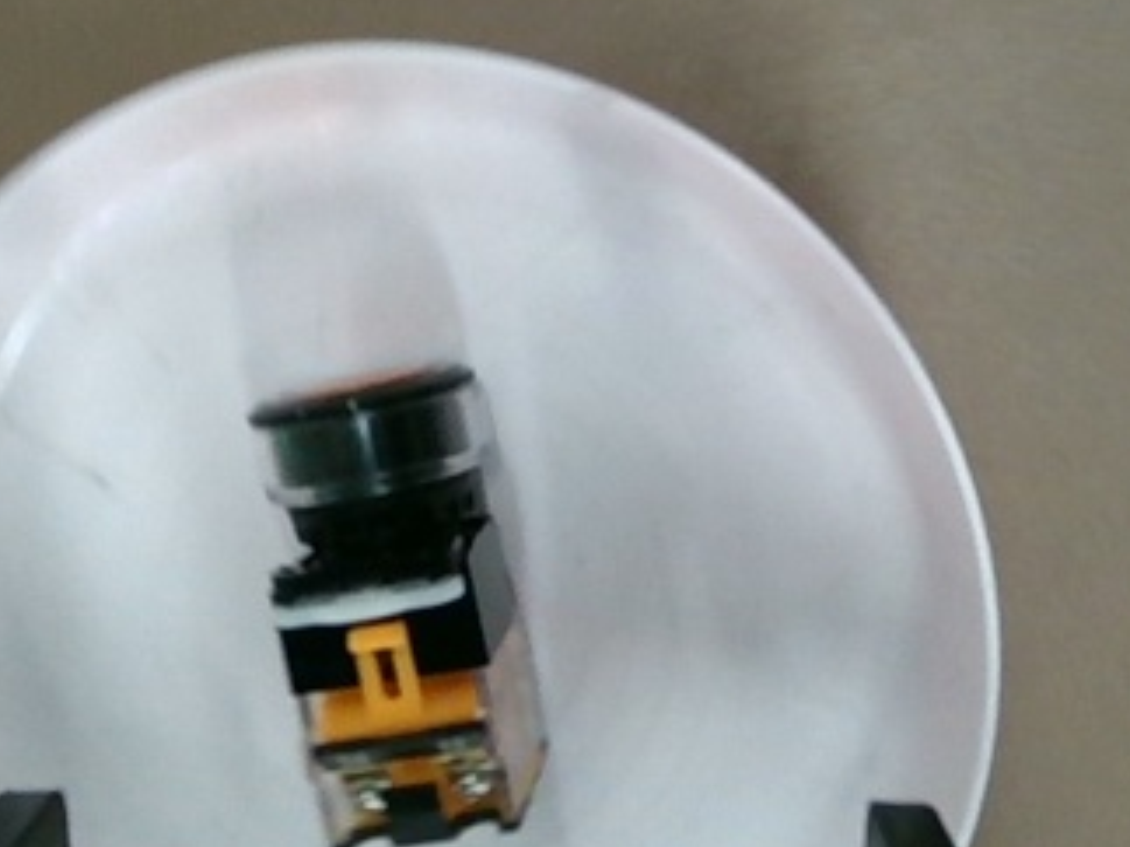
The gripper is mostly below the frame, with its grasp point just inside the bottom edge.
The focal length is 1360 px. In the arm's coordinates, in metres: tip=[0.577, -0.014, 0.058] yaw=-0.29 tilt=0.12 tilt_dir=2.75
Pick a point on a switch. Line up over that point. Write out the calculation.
Switch: pixel (393, 610)
Going straight down, the gripper lands at: (522, 722)
Gap right in the image ≈ -0.016 m
Gap up in the image ≈ 0.019 m
Image right, in the arm's axes = (cos(yaw), sin(yaw)) = (cos(-0.29), sin(-0.29)) = (0.958, -0.286)
Image up, in the arm's axes = (-sin(yaw), cos(yaw)) = (0.286, 0.958)
Move = gap right × image right + gap up × image up = -0.016 × (0.958, -0.286) + 0.019 × (0.286, 0.958) = (-0.010, 0.023) m
Goal = tip + move = (0.577, -0.014) + (-0.010, 0.023) = (0.567, 0.009) m
Length of the move = √((-0.010)² + 0.023²) = 0.025 m
Lined up already (within 0.02 m)? 0.025 ≥ 0.02, so no
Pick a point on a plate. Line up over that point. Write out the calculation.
Plate: pixel (806, 551)
Going straight down, the gripper lands at: (522, 722)
Gap right in the image ≈ 0.043 m
Gap up in the image ≈ 0.021 m
Image right, in the arm's axes = (cos(yaw), sin(yaw)) = (cos(-0.29), sin(-0.29)) = (0.958, -0.286)
Image up, in the arm's axes = (-sin(yaw), cos(yaw)) = (0.286, 0.958)
Move = gap right × image right + gap up × image up = 0.043 × (0.958, -0.286) + 0.021 × (0.286, 0.958) = (0.047, 0.008) m
Goal = tip + move = (0.577, -0.014) + (0.047, 0.008) = (0.624, -0.006) m
Length of the move = √(0.047² + 0.008²) = 0.048 m
Lined up already (within 0.02 m)? 0.048 ≥ 0.02, so no
